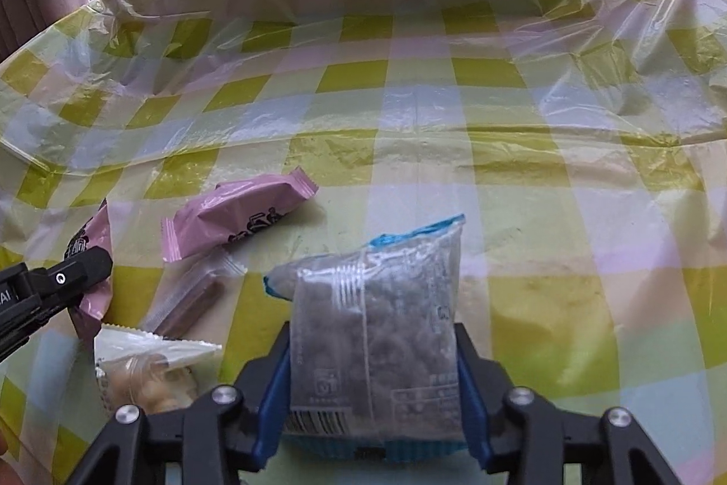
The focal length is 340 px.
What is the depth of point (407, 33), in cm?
31.1
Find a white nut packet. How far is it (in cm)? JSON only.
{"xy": [374, 343], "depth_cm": 9.6}
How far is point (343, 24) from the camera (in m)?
0.331
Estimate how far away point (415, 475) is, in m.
0.101
